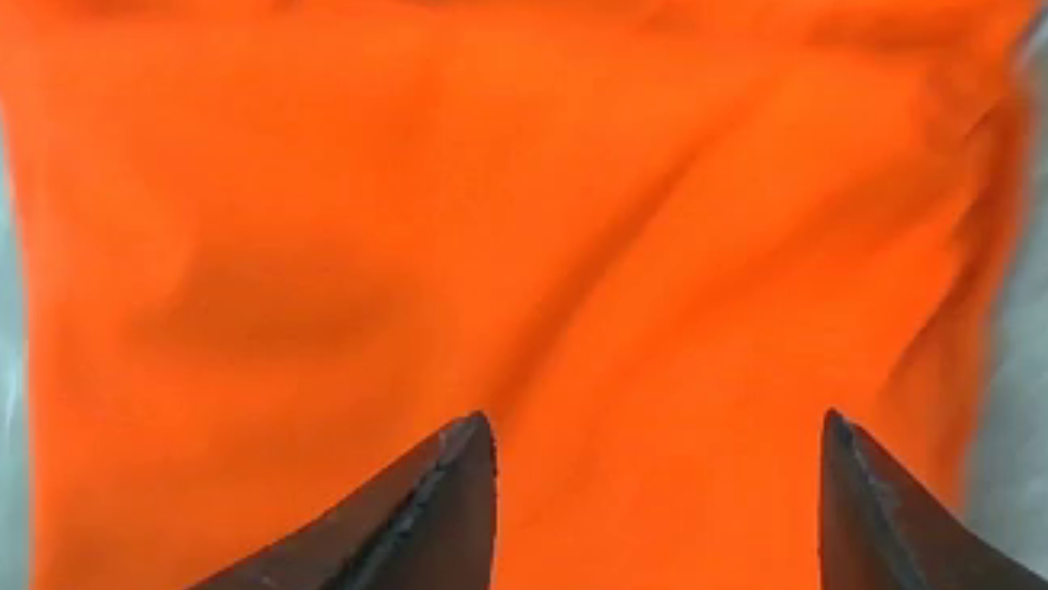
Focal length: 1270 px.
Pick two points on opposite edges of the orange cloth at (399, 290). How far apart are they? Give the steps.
Real size ≈ 21.7 cm
Opposite edges: (24, 251), (987, 352)
Size in pixels = √((987 - 24)² + (352 - 251)²) = 968 px
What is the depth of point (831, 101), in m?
0.231
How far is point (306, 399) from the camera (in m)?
0.277
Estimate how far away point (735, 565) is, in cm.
25.7
